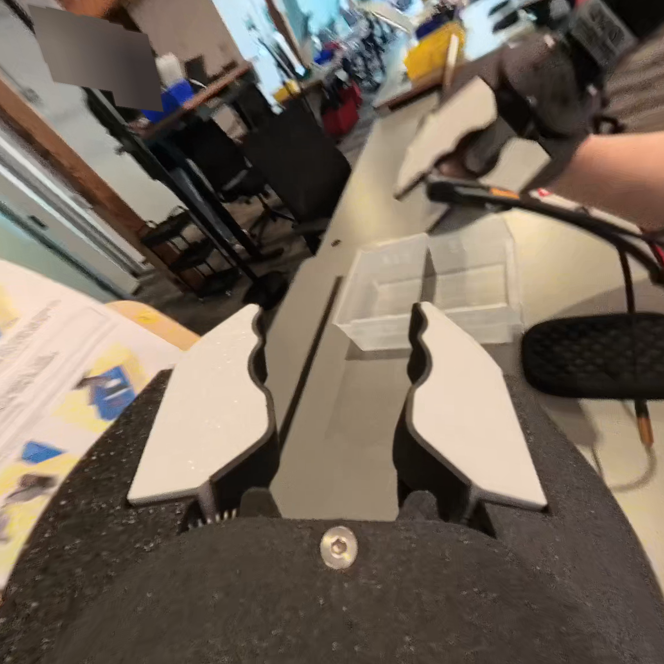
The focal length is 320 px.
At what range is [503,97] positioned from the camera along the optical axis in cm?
20.4

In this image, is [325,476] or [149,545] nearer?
[149,545]

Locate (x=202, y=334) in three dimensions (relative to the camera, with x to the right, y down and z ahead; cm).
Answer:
(-103.8, 2.3, 258.6)

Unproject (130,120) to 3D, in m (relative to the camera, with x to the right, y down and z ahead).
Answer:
(-1.432, -1.502, 2.274)

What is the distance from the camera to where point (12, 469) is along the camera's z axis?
33.5 cm

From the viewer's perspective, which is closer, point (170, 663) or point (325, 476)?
point (170, 663)

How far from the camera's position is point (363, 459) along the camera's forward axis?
1.590 feet

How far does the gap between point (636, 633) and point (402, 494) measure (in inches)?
16.77

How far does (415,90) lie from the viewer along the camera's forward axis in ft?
5.178

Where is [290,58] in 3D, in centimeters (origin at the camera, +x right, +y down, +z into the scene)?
(-37.3, -250.9, 287.1)

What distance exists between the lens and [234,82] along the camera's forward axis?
239.0 centimetres

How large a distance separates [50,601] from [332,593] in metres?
0.042

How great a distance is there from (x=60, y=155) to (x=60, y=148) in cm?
5.0

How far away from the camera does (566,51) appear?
0.659 ft

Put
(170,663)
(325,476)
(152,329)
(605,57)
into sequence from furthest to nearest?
(325,476)
(152,329)
(605,57)
(170,663)

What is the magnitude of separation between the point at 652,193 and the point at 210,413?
0.441 meters

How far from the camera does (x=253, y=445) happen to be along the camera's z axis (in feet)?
0.230

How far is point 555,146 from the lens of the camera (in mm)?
203

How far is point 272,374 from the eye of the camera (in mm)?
718

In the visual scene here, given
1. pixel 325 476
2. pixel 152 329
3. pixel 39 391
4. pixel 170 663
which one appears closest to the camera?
pixel 170 663

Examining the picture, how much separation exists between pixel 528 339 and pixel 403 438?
1.565ft
